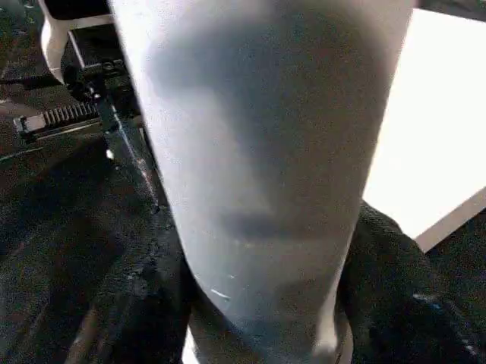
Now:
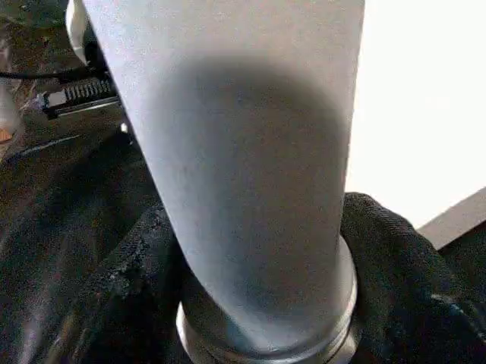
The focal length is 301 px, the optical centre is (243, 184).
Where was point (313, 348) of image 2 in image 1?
out of view
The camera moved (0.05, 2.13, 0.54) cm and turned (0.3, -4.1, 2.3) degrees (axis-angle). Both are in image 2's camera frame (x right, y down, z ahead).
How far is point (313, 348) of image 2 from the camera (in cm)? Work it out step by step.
Match in image 1: out of view, so can't triangulate
Depth by eye ≈ 7.8 cm
